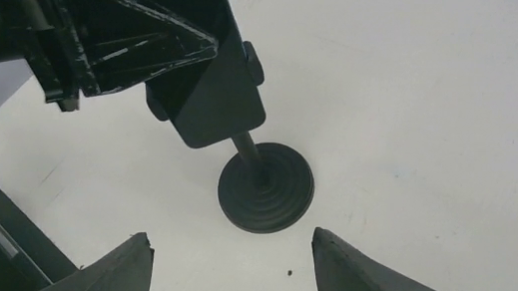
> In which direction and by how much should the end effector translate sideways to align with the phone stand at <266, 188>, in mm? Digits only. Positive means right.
+36
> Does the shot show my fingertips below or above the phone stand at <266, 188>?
below
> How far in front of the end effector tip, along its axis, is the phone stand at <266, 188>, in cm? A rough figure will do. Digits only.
20
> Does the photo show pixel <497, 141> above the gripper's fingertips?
yes
